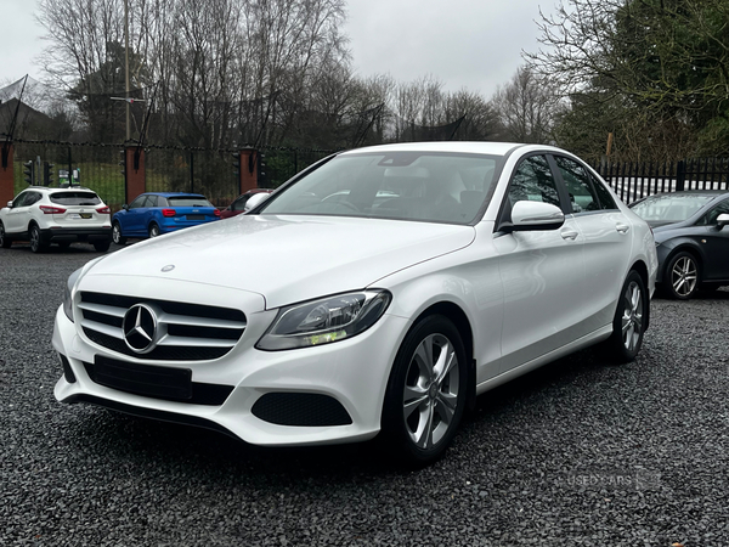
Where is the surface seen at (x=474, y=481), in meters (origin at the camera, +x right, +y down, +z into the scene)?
(0.49, 0.93, 3.41)

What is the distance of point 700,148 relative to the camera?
23844 mm

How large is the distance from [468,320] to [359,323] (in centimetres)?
79

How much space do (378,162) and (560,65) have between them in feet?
57.5

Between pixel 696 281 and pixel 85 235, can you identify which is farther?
pixel 85 235

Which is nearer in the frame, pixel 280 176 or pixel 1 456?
pixel 1 456

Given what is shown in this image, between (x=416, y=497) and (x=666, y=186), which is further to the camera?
(x=666, y=186)

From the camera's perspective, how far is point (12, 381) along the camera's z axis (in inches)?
200

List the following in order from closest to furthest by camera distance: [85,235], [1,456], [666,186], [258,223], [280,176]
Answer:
[1,456]
[258,223]
[85,235]
[666,186]
[280,176]

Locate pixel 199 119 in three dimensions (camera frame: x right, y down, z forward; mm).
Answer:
(-7597, -7093, 35312)

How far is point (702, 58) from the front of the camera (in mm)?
21109

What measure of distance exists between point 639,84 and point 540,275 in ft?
62.9

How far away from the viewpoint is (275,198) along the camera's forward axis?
198 inches

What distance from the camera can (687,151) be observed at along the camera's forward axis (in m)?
25.1

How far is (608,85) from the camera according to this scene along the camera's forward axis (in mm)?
22484

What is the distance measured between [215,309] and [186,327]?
155 mm

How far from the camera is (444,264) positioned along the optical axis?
11.7ft

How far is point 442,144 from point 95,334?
256cm

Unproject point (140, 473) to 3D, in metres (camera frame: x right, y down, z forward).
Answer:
(-1.00, 0.89, 3.42)

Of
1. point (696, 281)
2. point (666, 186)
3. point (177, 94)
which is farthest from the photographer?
point (177, 94)

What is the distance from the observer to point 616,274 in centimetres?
543

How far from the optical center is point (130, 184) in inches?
1042

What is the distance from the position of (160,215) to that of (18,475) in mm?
17639
